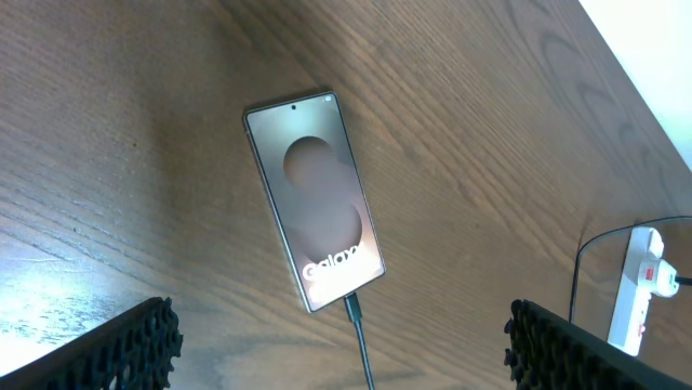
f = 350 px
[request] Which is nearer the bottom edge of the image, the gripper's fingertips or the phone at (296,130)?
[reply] The gripper's fingertips are nearer the bottom of the image than the phone at (296,130).
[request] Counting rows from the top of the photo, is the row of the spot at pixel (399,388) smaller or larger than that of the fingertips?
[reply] The row number is larger for the spot at pixel (399,388).
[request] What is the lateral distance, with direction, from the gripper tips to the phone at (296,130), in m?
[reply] About 0.039 metres left, I think.
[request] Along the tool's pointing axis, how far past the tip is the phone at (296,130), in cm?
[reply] About 19.0 centimetres along the axis.
